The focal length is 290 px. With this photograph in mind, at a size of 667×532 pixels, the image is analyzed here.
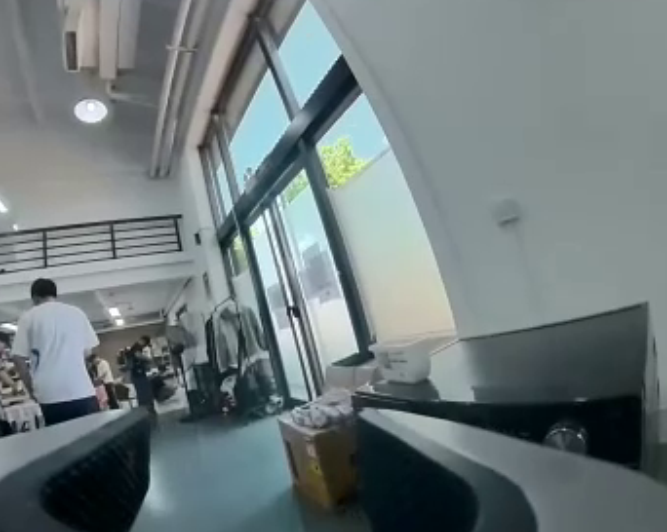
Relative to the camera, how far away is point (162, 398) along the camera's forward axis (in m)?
4.096

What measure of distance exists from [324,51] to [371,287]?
1.927 meters

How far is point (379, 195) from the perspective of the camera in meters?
2.038

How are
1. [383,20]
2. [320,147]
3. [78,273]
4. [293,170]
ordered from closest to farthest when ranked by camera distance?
[383,20] < [320,147] < [293,170] < [78,273]

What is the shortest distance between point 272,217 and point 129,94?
3.311 m

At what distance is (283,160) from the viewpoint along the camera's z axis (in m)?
2.730

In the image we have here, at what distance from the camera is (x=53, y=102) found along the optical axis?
2.922 meters

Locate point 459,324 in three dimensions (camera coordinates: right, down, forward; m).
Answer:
(0.597, 0.268, 1.391)

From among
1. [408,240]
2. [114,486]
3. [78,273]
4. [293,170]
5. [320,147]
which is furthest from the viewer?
[78,273]

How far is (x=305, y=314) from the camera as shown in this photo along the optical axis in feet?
9.675

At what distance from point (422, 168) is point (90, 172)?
5378mm

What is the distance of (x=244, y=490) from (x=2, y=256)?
206.89 inches

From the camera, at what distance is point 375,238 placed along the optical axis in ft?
6.978

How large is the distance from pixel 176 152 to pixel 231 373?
4.075m

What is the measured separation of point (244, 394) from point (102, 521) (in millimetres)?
3611

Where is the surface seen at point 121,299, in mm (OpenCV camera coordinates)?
(-3739, 604, 4333)

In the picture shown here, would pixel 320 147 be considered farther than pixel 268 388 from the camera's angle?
No

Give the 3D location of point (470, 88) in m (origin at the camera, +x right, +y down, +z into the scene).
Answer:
(0.615, -0.735, 1.156)

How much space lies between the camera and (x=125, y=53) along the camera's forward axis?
2.868 metres

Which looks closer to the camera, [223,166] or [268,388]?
[268,388]

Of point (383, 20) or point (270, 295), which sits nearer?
point (383, 20)

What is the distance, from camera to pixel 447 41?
1.163 metres

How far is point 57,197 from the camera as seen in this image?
346.1 cm
